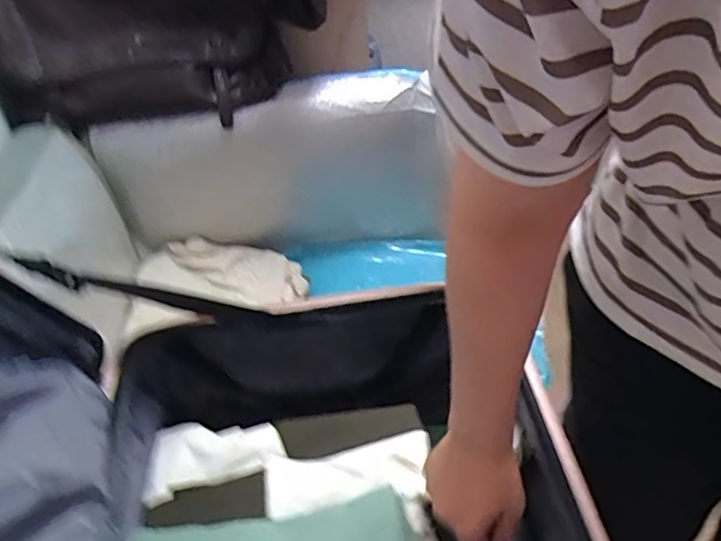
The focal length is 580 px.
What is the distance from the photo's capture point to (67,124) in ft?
2.65

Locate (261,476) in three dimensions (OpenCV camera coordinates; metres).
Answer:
(-0.102, 0.214, 0.610)

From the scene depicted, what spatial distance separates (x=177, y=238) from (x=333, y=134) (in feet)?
0.98

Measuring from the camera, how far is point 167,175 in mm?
864

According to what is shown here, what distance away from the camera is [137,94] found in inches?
32.89

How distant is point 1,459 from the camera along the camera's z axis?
16.44 inches

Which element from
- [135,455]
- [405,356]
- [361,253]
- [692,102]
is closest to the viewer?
[692,102]

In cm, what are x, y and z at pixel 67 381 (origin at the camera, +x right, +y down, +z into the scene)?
(-24.5, 9.3, 49.5)

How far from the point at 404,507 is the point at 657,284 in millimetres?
308

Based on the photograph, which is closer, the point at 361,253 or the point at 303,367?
the point at 303,367

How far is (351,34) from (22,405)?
728mm

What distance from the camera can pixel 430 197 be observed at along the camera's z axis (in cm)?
98.9

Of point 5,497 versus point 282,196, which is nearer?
point 5,497

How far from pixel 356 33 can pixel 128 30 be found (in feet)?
1.13

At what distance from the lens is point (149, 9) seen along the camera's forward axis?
833 mm

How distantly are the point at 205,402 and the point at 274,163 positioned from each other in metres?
0.38

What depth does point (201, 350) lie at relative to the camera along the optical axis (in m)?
0.64

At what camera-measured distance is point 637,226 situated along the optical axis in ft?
1.35

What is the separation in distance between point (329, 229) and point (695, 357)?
0.64 m

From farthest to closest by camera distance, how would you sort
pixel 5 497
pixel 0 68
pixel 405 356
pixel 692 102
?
pixel 0 68 > pixel 405 356 > pixel 5 497 > pixel 692 102

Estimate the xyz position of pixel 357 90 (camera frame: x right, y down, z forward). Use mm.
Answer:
(-4, -266, 854)

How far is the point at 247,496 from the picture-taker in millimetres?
603
